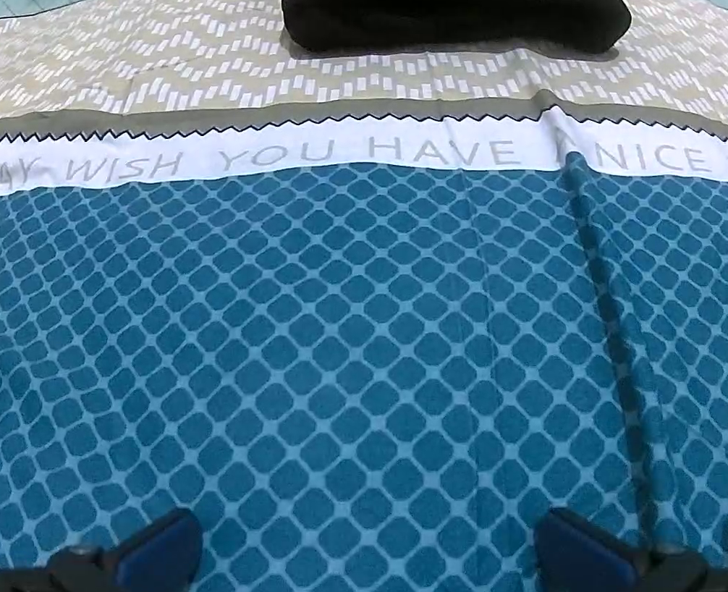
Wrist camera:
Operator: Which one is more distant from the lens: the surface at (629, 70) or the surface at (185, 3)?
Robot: The surface at (185, 3)
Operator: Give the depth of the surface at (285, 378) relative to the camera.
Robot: 17.8cm
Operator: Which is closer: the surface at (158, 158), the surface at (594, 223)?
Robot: The surface at (594, 223)
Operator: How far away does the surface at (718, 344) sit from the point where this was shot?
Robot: 17.9cm
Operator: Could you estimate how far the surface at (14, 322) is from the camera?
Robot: 19.7cm
